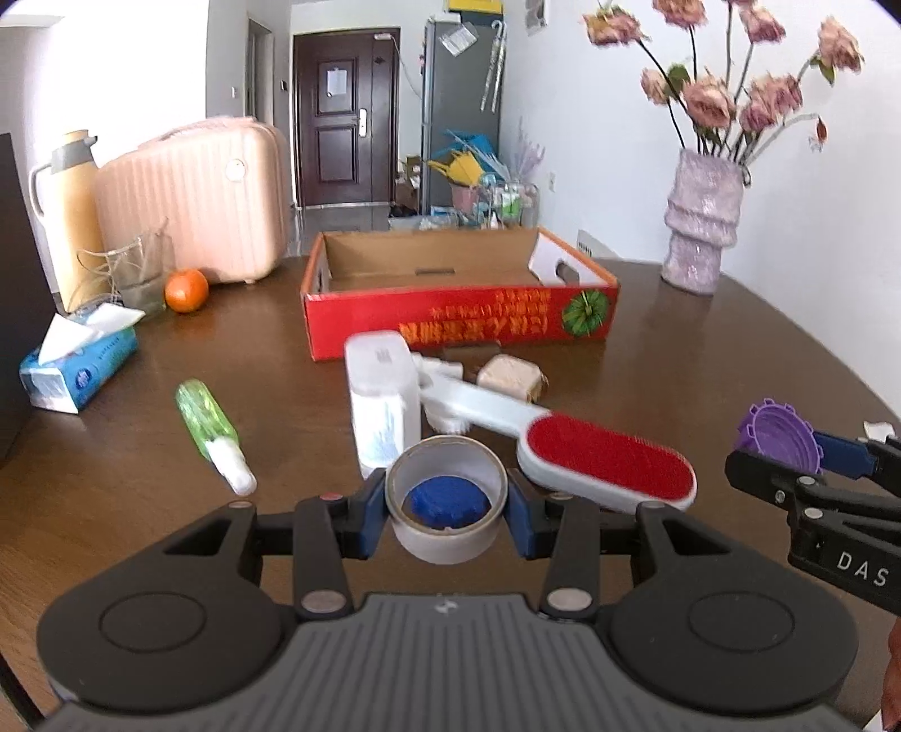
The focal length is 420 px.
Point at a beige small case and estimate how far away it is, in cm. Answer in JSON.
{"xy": [514, 377], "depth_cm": 33.7}
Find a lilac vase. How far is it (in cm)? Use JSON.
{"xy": [708, 189], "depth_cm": 53.2}
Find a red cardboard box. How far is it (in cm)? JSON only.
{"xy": [558, 293], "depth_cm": 41.4}
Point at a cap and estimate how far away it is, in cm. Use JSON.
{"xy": [226, 456], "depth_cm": 26.0}
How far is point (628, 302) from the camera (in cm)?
56.8
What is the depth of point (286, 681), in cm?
4.0
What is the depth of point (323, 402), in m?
0.354
